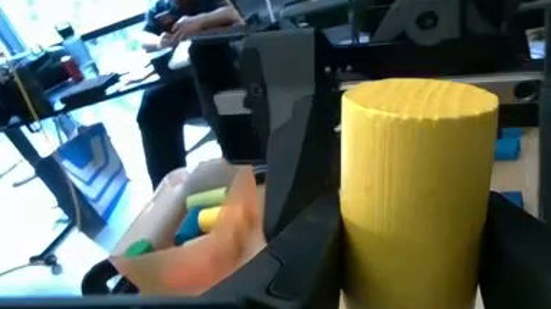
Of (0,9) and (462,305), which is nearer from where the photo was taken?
(462,305)

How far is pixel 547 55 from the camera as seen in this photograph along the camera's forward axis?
119mm

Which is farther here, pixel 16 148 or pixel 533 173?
pixel 16 148

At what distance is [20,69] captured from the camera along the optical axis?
215.0 cm

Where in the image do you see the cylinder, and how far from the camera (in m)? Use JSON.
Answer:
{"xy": [416, 227], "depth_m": 0.084}

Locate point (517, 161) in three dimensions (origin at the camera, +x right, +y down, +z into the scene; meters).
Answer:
(0.276, 0.009, 0.496)

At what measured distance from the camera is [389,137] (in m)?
0.08

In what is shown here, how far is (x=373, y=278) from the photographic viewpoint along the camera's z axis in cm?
9.1

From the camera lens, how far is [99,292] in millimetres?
596

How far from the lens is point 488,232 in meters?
0.08

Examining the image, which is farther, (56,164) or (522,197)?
(56,164)

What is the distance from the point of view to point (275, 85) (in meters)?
0.15

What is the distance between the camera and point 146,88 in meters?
2.02

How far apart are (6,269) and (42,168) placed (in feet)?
1.89

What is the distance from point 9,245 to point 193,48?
10.933ft

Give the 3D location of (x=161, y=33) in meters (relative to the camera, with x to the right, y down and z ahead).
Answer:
(-0.564, -0.616, 2.469)

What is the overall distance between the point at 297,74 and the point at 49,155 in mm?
2918

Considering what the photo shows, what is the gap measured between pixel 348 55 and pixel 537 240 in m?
0.11
